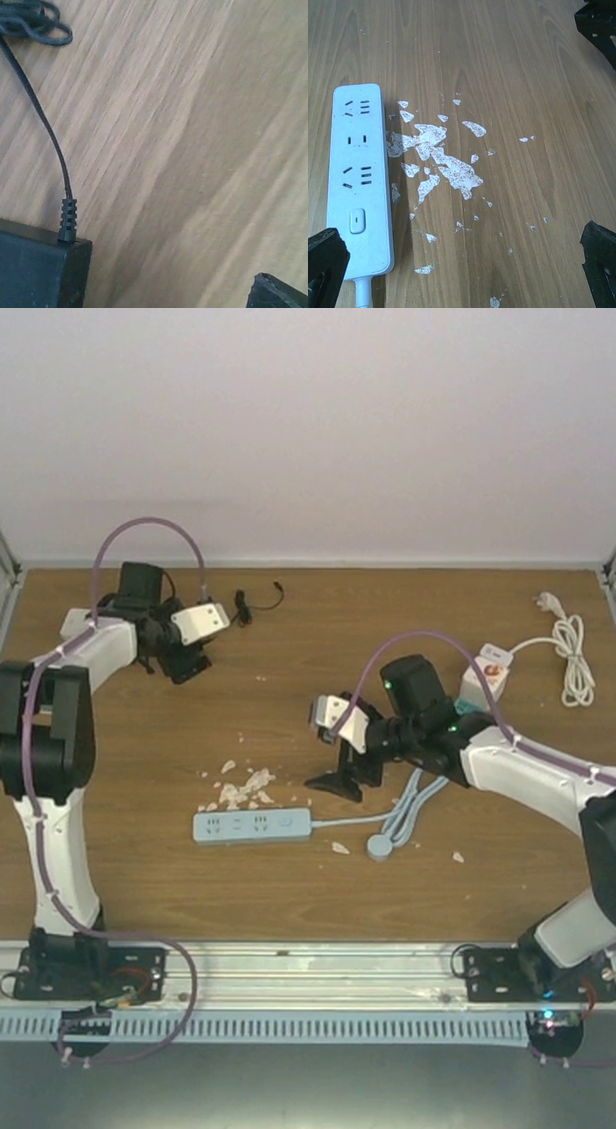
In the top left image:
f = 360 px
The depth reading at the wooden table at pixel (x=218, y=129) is 138 millimetres.
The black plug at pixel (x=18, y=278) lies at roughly 115 millimetres from the camera.
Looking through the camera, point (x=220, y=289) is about 129 millimetres away.
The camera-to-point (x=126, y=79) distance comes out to 148 millimetres.
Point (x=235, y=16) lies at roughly 143 millimetres from the camera.
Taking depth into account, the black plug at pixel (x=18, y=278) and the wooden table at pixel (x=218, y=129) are 89 millimetres apart.
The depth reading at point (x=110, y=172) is 143 millimetres.
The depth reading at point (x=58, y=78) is 154 millimetres.
